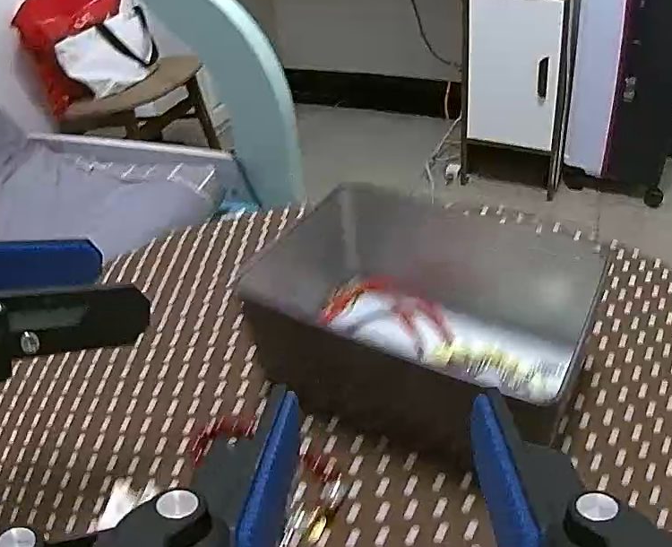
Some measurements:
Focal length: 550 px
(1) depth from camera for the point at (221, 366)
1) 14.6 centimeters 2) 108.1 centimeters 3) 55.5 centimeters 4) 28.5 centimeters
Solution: 4)
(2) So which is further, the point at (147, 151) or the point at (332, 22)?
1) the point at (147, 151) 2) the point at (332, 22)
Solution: 2)
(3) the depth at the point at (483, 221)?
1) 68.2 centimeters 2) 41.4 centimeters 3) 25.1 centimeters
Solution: 3)
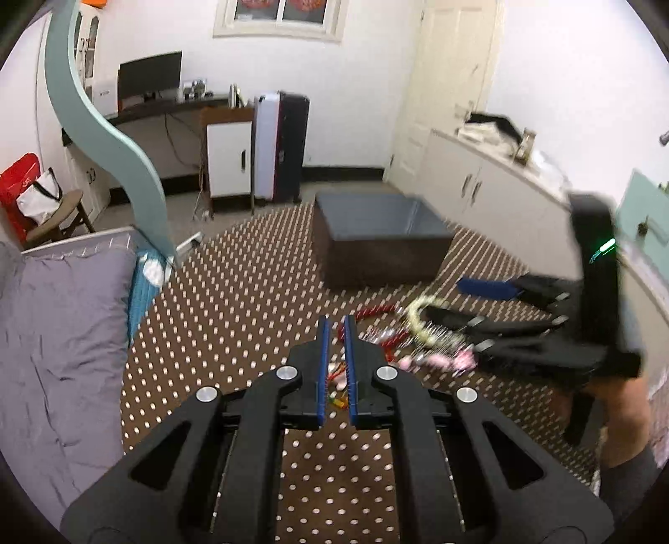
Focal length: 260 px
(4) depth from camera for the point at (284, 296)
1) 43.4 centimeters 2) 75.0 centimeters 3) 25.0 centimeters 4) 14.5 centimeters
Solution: 3)
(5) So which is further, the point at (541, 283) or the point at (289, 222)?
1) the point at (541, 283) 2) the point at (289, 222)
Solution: 2)
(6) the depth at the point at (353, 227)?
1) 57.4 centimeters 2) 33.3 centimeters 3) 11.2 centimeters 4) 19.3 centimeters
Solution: 2)
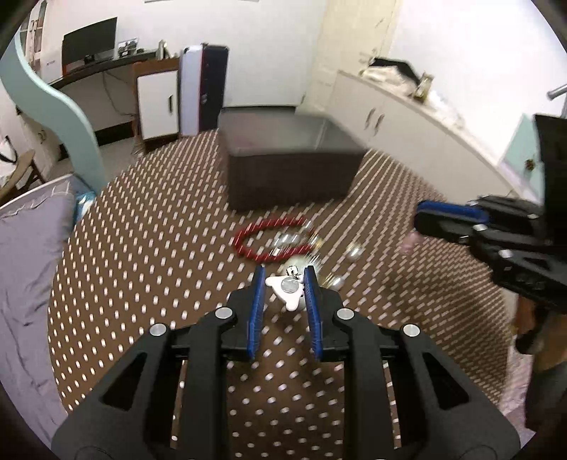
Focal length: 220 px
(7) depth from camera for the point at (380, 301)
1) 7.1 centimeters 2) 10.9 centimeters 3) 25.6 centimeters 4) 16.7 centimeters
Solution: 4)
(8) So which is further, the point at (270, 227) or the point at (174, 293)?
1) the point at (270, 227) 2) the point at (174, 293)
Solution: 1)
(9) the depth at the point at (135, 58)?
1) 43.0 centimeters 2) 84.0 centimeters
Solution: 2)
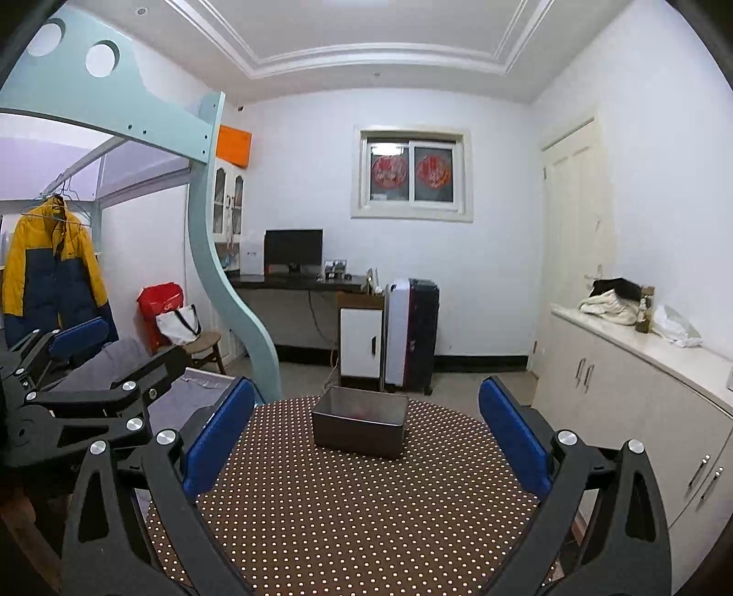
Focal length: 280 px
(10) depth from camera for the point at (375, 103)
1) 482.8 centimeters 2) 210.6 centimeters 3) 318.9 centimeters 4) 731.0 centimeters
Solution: 2)
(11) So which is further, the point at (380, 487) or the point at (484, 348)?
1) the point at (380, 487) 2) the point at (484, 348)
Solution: 2)
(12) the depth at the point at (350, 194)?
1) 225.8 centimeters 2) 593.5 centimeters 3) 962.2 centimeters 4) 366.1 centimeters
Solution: 1)
